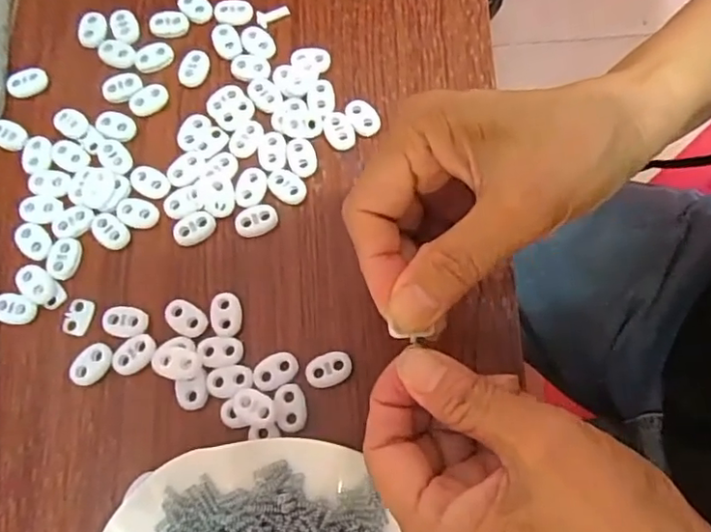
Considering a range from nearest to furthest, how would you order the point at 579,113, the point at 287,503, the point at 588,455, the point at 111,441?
the point at 588,455 → the point at 579,113 → the point at 287,503 → the point at 111,441

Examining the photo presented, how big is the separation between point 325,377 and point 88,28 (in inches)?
9.84

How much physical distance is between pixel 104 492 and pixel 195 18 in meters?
0.27

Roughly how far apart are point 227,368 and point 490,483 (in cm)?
14.7

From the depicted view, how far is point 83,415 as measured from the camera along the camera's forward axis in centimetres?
29.4

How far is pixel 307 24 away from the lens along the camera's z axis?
349 mm

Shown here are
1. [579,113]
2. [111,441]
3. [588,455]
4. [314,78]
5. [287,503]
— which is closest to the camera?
[588,455]

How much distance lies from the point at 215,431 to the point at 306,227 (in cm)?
11.4

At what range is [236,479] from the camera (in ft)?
0.85

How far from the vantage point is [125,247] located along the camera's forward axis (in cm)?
31.2

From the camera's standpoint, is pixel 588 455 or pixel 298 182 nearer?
pixel 588 455

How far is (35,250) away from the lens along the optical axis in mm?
311

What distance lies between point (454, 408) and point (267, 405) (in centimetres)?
10.9

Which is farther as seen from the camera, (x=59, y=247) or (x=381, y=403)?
(x=59, y=247)

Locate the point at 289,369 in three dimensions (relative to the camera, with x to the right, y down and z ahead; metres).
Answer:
(-0.033, 0.051, 0.288)

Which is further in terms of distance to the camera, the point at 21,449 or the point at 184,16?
the point at 184,16

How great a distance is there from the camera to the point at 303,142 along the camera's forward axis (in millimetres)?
321

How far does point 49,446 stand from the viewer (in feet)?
0.97

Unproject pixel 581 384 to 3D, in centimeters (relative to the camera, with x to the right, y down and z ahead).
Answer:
(18.1, 9.6, 46.1)

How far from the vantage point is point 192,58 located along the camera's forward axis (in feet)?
1.10

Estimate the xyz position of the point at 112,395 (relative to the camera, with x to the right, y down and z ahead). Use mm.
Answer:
(-122, 65, 293)

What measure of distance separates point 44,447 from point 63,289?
0.265 ft

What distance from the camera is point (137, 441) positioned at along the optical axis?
0.930ft
